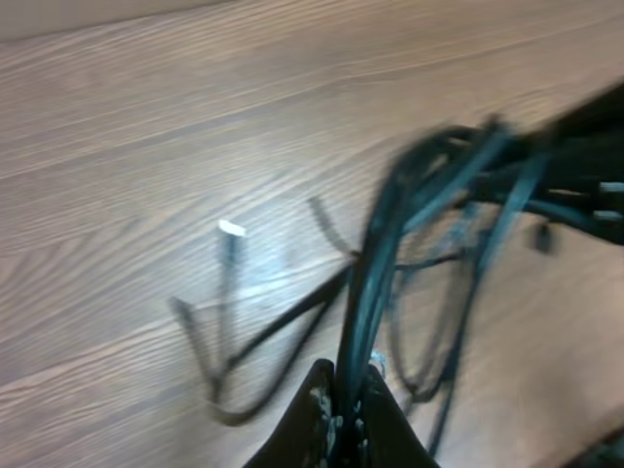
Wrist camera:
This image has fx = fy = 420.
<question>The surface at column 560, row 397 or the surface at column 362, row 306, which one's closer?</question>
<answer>the surface at column 362, row 306</answer>
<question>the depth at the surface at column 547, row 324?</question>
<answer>0.555 metres</answer>
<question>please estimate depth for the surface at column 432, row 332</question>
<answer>0.528 metres</answer>
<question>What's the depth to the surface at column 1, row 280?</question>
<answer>0.472 metres</answer>
